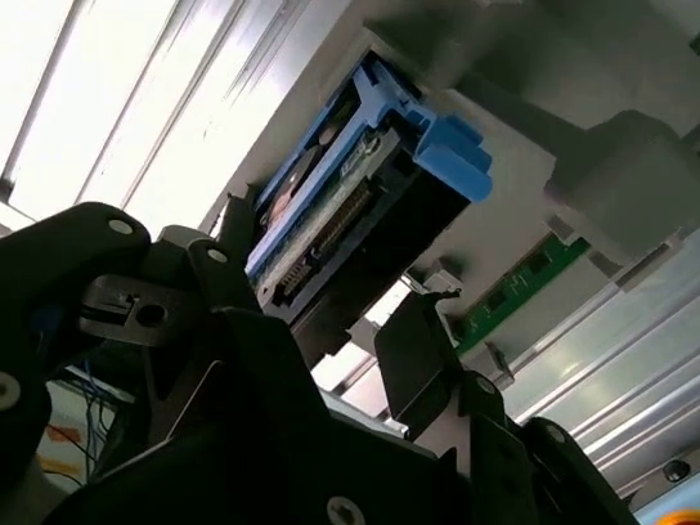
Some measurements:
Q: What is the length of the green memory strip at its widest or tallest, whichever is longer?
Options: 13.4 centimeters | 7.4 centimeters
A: 7.4 centimeters
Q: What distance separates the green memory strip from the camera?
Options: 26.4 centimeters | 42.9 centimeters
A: 26.4 centimeters
